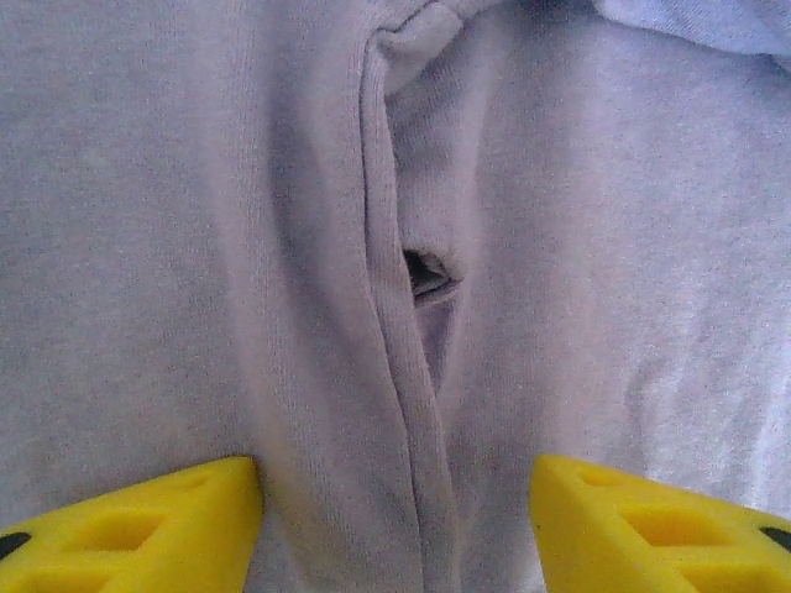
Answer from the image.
**how much do we translate the arm in the plane at right angles to the fingers to target the cloth ridge at [396, 347]**
Right 0.1 centimeters, up 2.2 centimeters

**What is the depth gap between the gripper fingertips and the cloth ridge at [396, 347], along the approach direction only?**
1.2 centimeters

